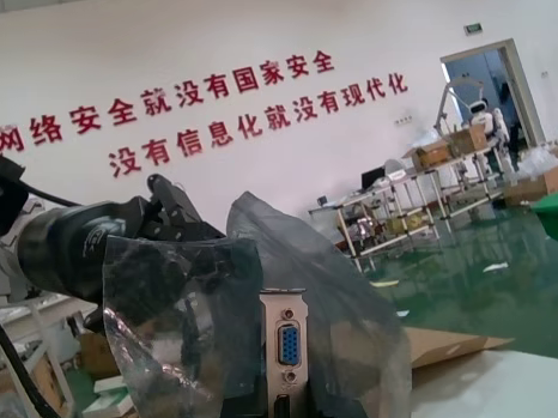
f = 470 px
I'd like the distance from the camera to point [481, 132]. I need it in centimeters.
512
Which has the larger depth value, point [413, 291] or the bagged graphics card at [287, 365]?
point [413, 291]
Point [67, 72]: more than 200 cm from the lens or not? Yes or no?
Yes.
